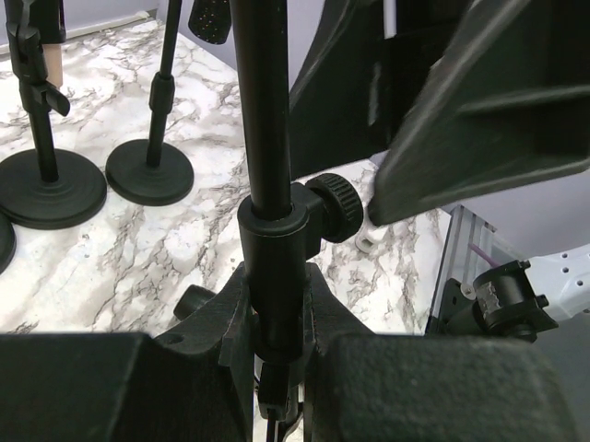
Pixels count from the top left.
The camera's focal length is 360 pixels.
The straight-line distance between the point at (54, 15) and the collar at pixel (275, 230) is 33.9 centimeters.
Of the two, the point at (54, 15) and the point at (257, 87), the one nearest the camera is the point at (257, 87).
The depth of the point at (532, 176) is 10.6 centimeters.
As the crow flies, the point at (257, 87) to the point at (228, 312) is 5.5 centimeters.
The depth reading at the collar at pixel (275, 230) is 9.3 centimeters.
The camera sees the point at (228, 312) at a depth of 9.2 centimeters.
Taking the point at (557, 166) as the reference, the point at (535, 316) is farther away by 28.5 centimeters.
